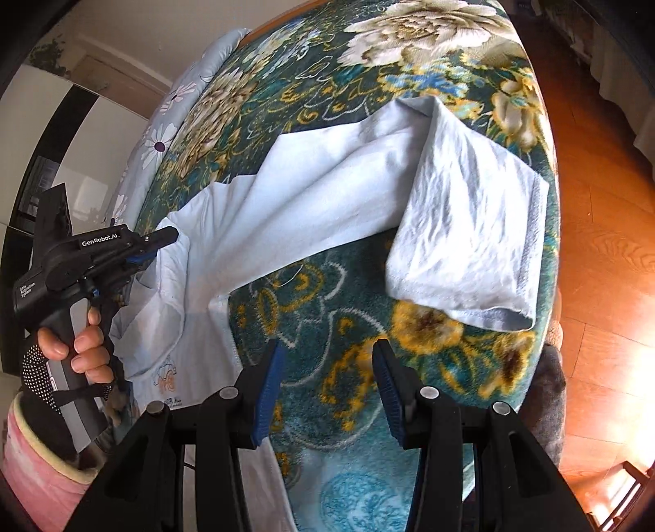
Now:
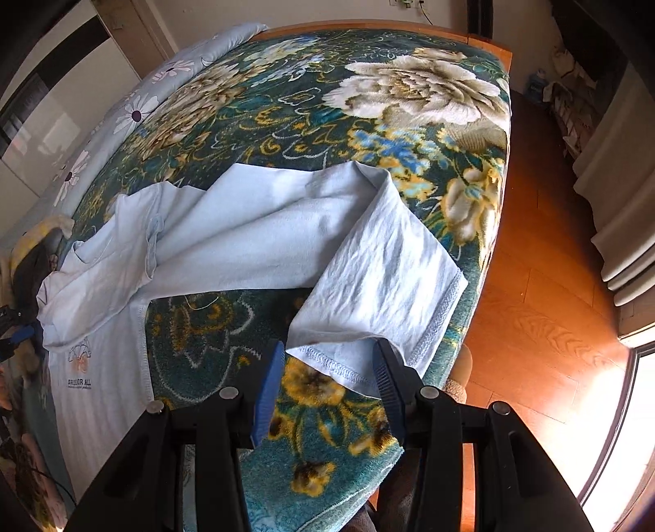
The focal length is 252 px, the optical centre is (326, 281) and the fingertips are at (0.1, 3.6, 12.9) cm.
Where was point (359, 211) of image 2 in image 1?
[421, 139]
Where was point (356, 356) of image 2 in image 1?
[463, 284]
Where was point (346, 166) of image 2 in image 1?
[390, 105]
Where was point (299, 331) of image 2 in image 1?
[397, 272]
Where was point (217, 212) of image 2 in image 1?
[276, 185]
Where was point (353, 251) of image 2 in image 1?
[429, 173]
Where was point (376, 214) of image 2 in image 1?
[440, 133]
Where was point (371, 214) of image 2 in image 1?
[434, 135]
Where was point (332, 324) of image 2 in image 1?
[429, 253]
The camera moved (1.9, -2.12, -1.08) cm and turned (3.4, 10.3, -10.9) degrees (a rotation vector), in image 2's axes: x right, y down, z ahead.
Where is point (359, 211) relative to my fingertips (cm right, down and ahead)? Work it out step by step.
Same point in image 1: (421, 139)
Lens distortion: too large to triangulate
Depth by eye ≈ 17.1 cm
Right of the camera ≈ 2.3 cm
Down from the camera ≈ -4.9 cm
Offset = (right, down, depth) - fingertips = (2.3, -4.9, 17.1) - (0.1, 3.6, 12.9) = (2.2, -8.5, 4.2) cm
Is that point where the fingertips would close? no
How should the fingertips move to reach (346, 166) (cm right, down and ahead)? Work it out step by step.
Same point in image 1: (390, 105)
Lens distortion: too large to triangulate
Depth by eye ≈ 18.4 cm
Right of the camera ≈ 1.6 cm
Down from the camera ≈ -9.1 cm
Offset = (right, down, depth) - fingertips = (1.6, -9.1, 18.4) - (0.1, 3.6, 12.9) = (1.5, -12.7, 5.5) cm
Is that point where the fingertips would close? no
